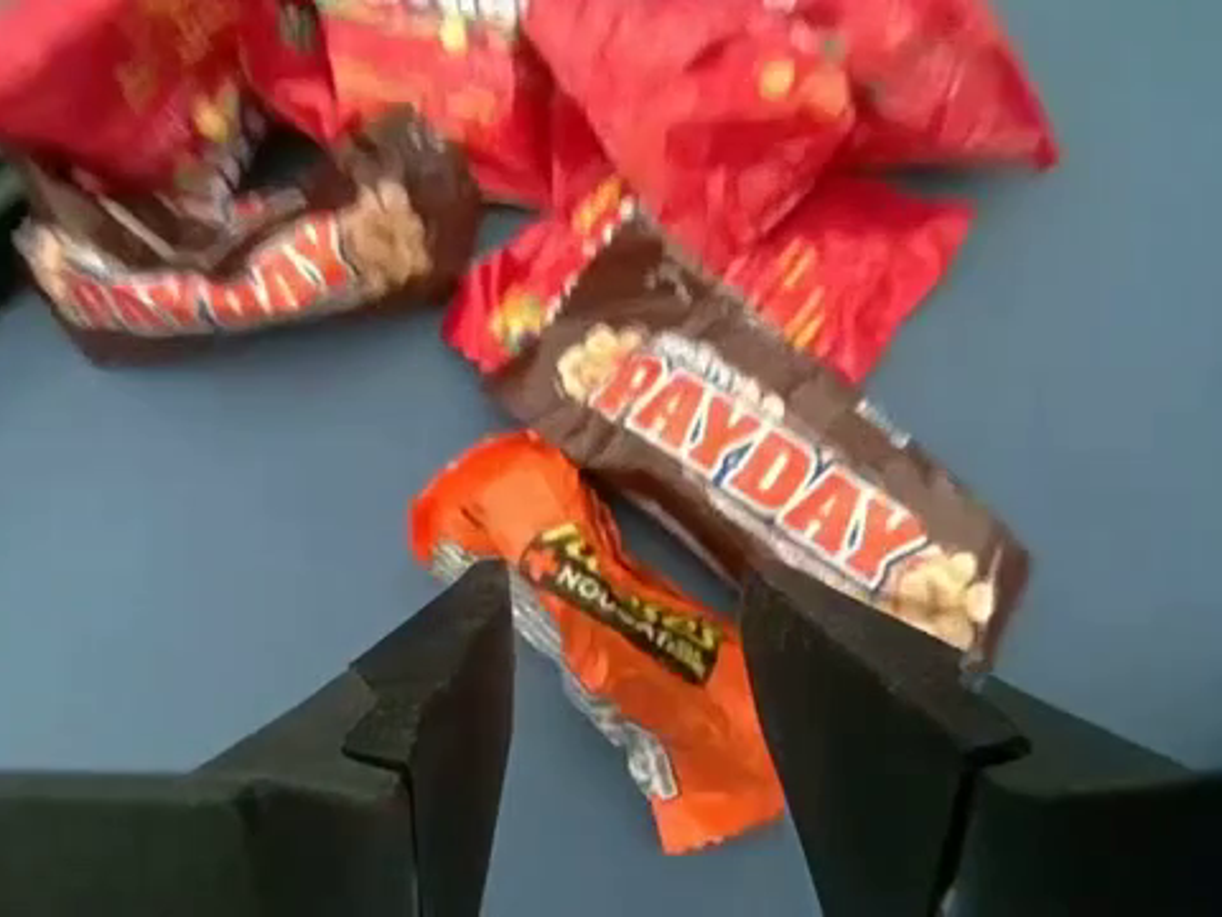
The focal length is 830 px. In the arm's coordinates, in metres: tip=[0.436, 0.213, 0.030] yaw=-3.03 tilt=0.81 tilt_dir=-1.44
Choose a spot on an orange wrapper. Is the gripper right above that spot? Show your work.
Orange wrapper: at (602, 635)
Going straight down, the gripper lands at: (618, 632)
Offset right in the image ≈ -0.002 m
Offset up in the image ≈ 0.000 m
Image right, in the arm's axes = (cos(yaw), sin(yaw)) = (cos(-3.03), sin(-3.03)) = (-0.994, -0.111)
Image up, in the arm's axes = (-sin(yaw), cos(yaw)) = (0.111, -0.994)
Move = offset right × image right + offset up × image up = -0.002 × (-0.994, -0.111) + 0.000 × (0.111, -0.994) = (0.002, 0.000) m
Goal = tip + move = (0.436, 0.213) + (0.002, 0.000) = (0.438, 0.213) m
Distance to move = √(0.002² + 0.000²) = 0.002 m
Lined up (within 0.02 m)? 0.002 < 0.02, so yes
